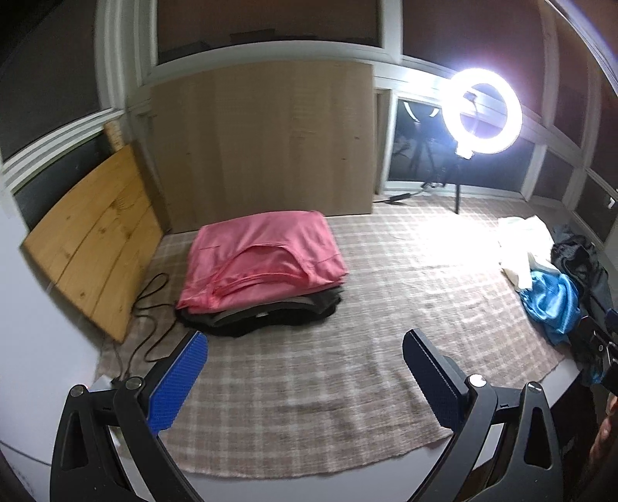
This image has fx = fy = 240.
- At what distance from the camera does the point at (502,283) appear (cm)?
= 40.2
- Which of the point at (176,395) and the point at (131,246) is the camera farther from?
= point at (131,246)
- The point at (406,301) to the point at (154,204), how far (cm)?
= 62.2
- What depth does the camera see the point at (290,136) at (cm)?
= 46.6
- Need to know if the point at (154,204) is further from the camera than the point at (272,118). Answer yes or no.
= Yes
